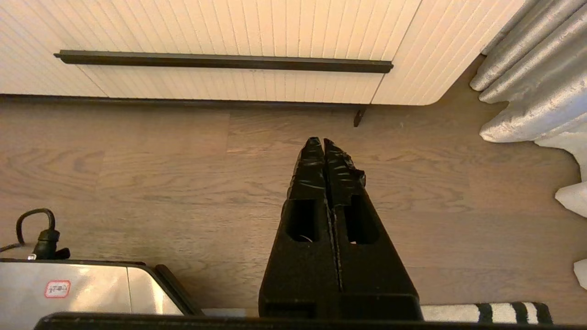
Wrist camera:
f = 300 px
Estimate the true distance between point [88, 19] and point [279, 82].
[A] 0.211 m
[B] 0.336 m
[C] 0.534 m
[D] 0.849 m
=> [B] 0.336 m
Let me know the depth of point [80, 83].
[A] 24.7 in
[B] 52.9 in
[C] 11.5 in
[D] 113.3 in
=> [A] 24.7 in
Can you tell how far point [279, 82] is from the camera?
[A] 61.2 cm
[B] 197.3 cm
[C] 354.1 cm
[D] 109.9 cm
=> [A] 61.2 cm
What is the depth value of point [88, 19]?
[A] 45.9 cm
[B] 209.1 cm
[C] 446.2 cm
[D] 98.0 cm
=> [A] 45.9 cm
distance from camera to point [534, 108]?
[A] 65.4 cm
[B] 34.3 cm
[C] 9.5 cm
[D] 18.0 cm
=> [A] 65.4 cm
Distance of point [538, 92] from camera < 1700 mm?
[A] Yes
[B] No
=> [A] Yes
